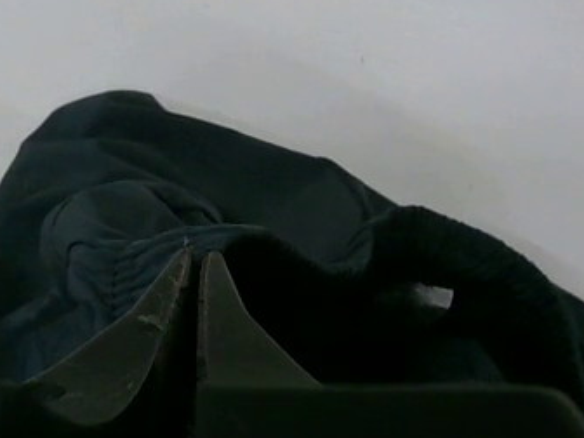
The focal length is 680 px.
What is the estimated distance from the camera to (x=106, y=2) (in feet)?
1.67

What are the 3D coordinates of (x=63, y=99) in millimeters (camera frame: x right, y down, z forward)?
(-171, -89, 493)

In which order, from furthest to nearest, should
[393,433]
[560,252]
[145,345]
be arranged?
1. [560,252]
2. [145,345]
3. [393,433]

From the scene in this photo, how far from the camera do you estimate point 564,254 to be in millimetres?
421

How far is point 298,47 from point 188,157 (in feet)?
0.37

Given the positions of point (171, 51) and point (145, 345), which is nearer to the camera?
point (145, 345)

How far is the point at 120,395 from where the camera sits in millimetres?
73

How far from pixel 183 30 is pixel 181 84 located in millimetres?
44

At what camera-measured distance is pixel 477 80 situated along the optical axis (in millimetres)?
453

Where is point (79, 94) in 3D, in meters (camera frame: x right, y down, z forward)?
(-0.159, -0.093, 0.492)

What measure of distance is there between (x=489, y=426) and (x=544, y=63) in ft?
1.50

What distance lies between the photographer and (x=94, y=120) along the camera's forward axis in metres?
0.45

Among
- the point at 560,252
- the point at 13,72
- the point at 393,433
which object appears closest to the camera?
the point at 393,433

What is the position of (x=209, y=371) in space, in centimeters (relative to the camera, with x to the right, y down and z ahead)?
(-1.0, 1.8, 8.3)

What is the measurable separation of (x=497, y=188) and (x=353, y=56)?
13.0 centimetres

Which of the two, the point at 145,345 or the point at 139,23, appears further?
the point at 139,23

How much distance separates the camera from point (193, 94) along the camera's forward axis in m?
0.48

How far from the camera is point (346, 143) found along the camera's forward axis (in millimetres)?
455

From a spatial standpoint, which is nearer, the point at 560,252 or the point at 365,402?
the point at 365,402

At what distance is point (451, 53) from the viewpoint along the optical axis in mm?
460

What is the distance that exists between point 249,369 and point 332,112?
1.278 feet

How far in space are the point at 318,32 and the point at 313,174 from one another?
0.368 feet

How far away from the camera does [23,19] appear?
516 millimetres
